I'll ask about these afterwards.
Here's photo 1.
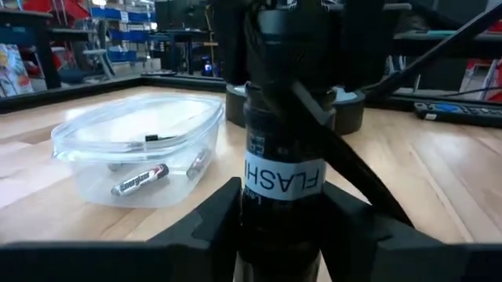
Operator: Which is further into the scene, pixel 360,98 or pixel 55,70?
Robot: Pixel 55,70.
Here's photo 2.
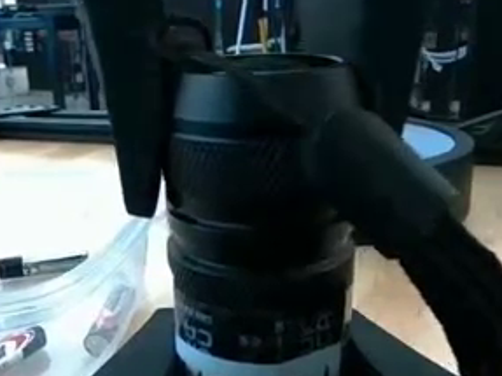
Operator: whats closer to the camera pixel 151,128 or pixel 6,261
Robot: Pixel 151,128.
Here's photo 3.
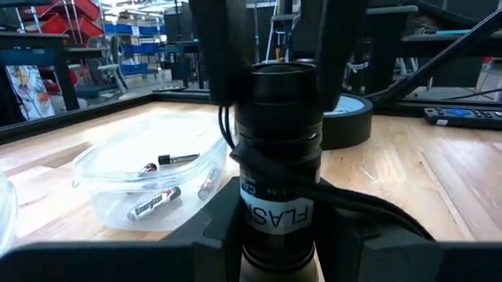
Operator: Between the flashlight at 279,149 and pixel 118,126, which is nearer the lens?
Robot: The flashlight at 279,149.
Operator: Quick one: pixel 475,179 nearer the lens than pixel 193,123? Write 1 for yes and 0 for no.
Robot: 1
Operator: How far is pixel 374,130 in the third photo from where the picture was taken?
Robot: 352 millimeters.
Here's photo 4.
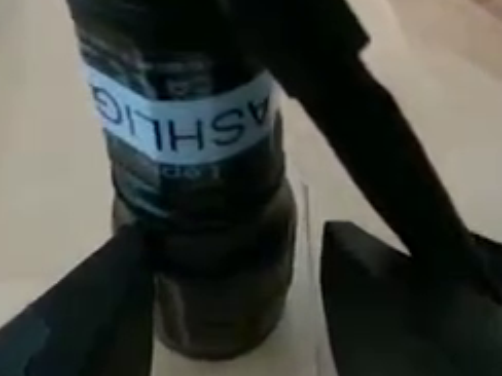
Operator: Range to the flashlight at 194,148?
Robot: 87 millimeters.
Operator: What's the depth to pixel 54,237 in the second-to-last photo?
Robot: 168 millimeters.
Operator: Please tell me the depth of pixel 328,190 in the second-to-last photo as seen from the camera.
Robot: 71 millimeters.
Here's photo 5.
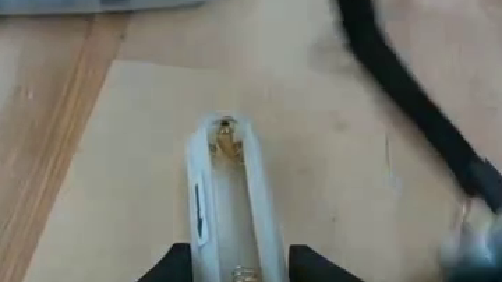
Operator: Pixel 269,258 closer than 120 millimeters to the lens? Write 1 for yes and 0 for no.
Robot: 1
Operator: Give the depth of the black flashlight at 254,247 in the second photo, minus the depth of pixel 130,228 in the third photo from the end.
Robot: -95 millimeters.
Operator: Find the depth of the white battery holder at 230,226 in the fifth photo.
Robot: 104 millimeters.
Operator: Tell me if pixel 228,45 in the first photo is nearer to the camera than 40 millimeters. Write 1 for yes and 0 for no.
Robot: 0
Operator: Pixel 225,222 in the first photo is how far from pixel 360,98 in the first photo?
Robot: 293 millimeters.
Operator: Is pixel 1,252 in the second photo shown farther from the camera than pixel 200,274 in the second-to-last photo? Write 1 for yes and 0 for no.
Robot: 1
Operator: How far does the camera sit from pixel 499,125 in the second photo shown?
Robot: 442 millimeters.
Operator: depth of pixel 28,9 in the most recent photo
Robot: 165 millimeters.
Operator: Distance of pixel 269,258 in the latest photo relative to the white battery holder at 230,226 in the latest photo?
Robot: 13 millimeters.
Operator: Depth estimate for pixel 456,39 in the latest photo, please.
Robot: 185 millimeters.
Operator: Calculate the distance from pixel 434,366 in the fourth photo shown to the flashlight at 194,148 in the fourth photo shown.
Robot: 38 millimeters.
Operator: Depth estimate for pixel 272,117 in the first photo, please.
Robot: 69 millimeters.
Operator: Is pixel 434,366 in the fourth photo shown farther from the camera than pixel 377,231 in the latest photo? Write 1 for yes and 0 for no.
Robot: 0
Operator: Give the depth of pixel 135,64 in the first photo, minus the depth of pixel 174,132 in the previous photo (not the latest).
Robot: 3758 millimeters.
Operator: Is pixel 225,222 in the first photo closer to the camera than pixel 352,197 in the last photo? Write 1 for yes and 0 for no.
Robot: 1
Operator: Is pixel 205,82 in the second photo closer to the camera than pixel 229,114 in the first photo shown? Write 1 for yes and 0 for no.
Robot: 1
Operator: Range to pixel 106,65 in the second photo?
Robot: 76 millimeters.
